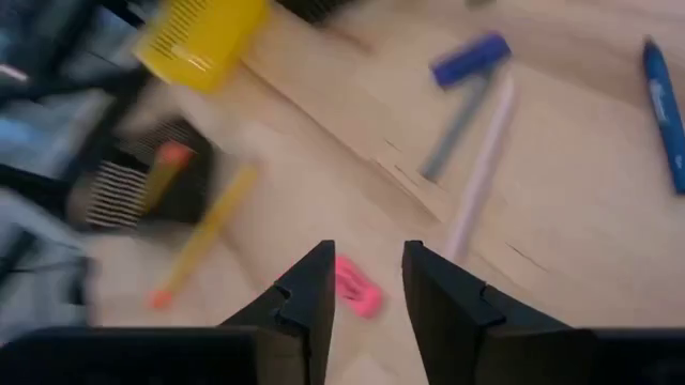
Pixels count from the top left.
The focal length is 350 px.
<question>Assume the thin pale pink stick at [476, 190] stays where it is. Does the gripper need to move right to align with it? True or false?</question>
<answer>true</answer>
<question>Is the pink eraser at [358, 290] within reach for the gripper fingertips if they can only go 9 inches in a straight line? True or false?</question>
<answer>true</answer>
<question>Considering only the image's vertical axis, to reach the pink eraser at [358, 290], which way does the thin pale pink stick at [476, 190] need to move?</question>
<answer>down</answer>
